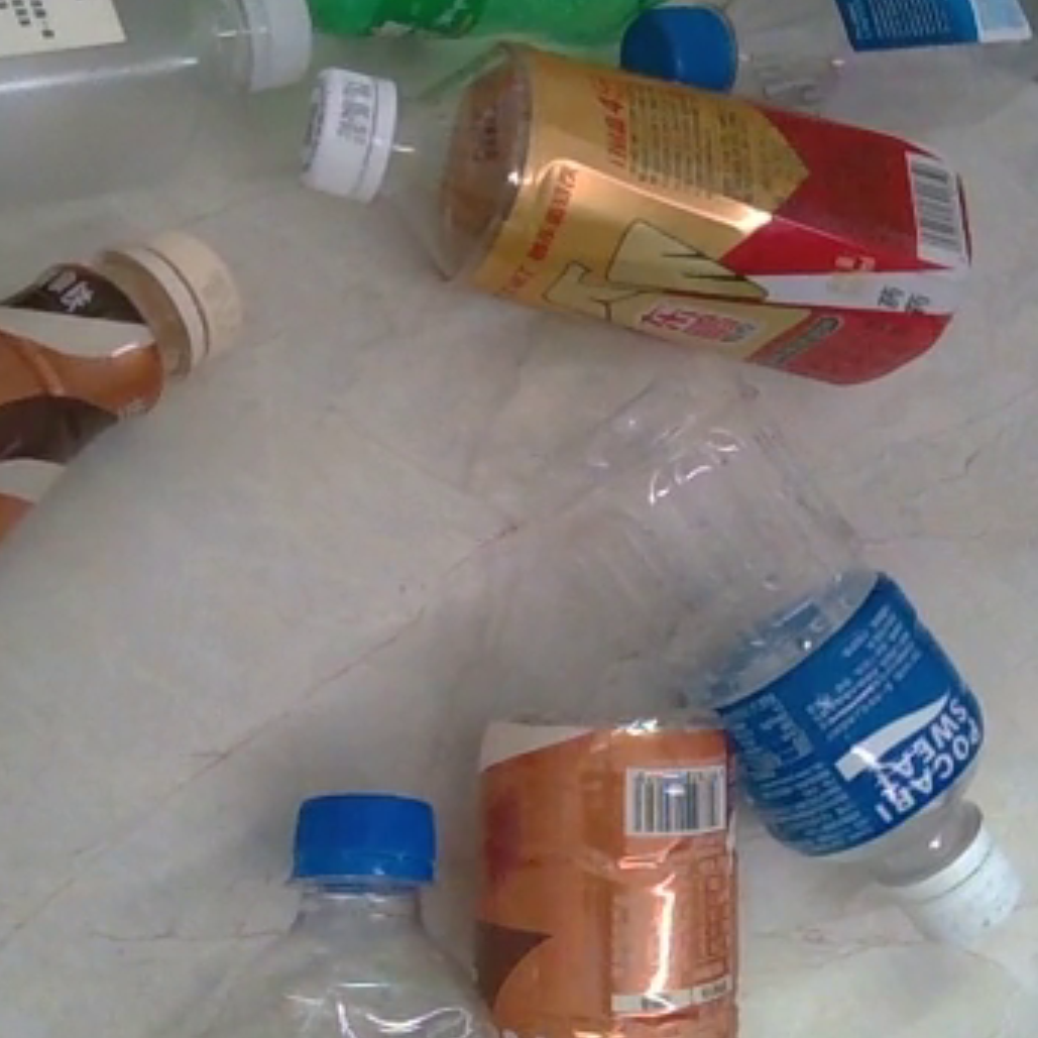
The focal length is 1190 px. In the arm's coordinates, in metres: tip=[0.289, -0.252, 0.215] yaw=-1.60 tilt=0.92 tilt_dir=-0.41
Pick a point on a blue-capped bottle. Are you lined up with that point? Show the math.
Blue-capped bottle: pixel (358, 1003)
Going straight down, the gripper lands at: (160, 956)
Error right in the image ≈ 0.030 m
Error up in the image ≈ -0.008 m
Image right, in the arm's axes = (cos(yaw), sin(yaw)) = (cos(-1.60), sin(-1.60)) = (-0.029, -1.000)
Image up, in the arm's axes = (-sin(yaw), cos(yaw)) = (1.000, -0.029)
Move = error right × image right + error up × image up = 0.030 × (-0.029, -1.000) + (-0.008) × (1.000, -0.029) = (-0.009, -0.030) m
Goal = tip + move = (0.289, -0.252) + (-0.009, -0.030) = (0.280, -0.282) m
Length of the move = √((-0.009)² + (-0.030)²) = 0.031 m
Lined up (within 0.02 m)? 0.031 ≥ 0.02, so no
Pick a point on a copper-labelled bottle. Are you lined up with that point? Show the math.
Copper-labelled bottle: pixel (603, 957)
Going straight down, the gripper lands at: (160, 956)
Error right in the image ≈ 0.077 m
Error up in the image ≈ 0.000 m
Image right, in the arm's axes = (cos(yaw), sin(yaw)) = (cos(-1.60), sin(-1.60)) = (-0.029, -1.000)
Image up, in the arm's axes = (-sin(yaw), cos(yaw)) = (1.000, -0.029)
Move = error right × image right + error up × image up = 0.077 × (-0.029, -1.000) + 0.000 × (1.000, -0.029) = (-0.002, -0.077) m
Goal = tip + move = (0.289, -0.252) + (-0.002, -0.077) = (0.287, -0.329) m
Length of the move = √((-0.002)² + (-0.077)²) = 0.077 m
Lined up (within 0.02 m)? 0.077 ≥ 0.02, so no
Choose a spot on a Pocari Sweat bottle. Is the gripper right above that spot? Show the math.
Pocari Sweat bottle: pixel (839, 703)
Going straight down, the gripper lands at: (160, 956)
Error right in the image ≈ 0.137 m
Error up in the image ≈ 0.055 m
Image right, in the arm's axes = (cos(yaw), sin(yaw)) = (cos(-1.60), sin(-1.60)) = (-0.029, -1.000)
Image up, in the arm's axes = (-sin(yaw), cos(yaw)) = (1.000, -0.029)
Move = error right × image right + error up × image up = 0.137 × (-0.029, -1.000) + 0.055 × (1.000, -0.029) = (0.051, -0.139) m
Goal = tip + move = (0.289, -0.252) + (0.051, -0.139) = (0.340, -0.391) m
Length of the move = √(0.051² + (-0.139)²) = 0.148 m
Lined up (within 0.02 m)? 0.148 ≥ 0.02, so no
